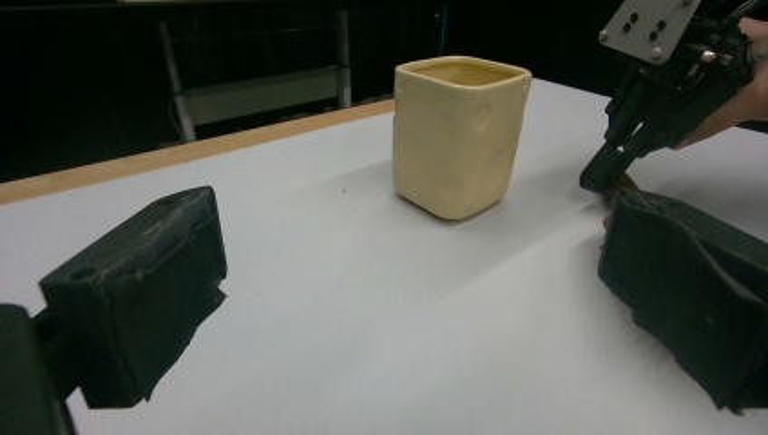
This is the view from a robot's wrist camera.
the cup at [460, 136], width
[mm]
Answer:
Looks like 95 mm.
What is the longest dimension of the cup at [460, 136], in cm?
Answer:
It's 13.5 cm long.
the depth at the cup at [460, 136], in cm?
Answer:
The cup at [460, 136] sits about 26.9 cm away.
